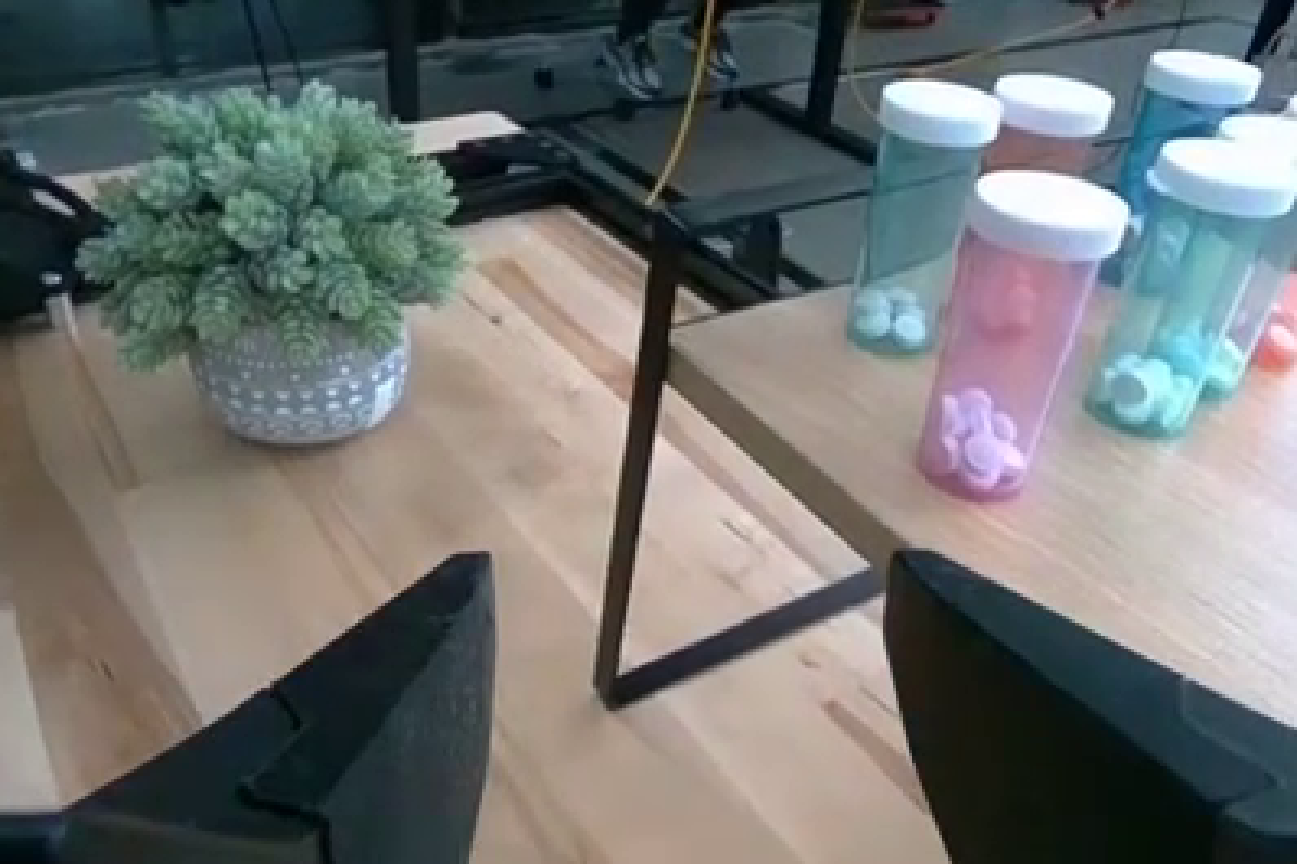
Okay, and how long is the pink bottle seen at (1047,220) (centimeters)?
6.5 cm

Tell me the width of the pink bottle seen at (1047,220) in the real world. Measure in centimeters.
2.3 cm

Of the two, the pink bottle seen at (1047,220) and the white patterned pot, which one is farther back?
the white patterned pot

How far away does the plant sit from the point where this was shot (centimeters)?
38.7 cm

